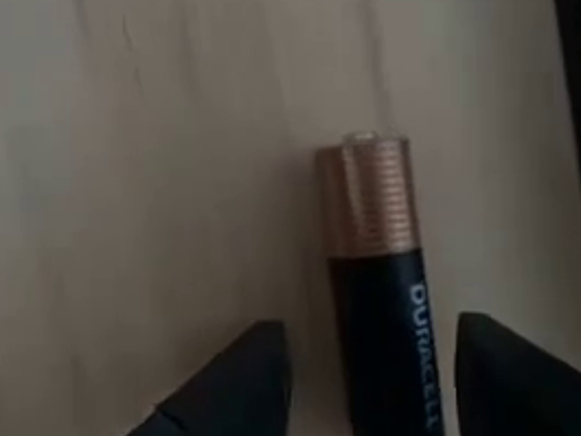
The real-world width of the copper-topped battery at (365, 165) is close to 1.3 cm.
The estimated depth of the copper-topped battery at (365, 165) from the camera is 9.9 cm.
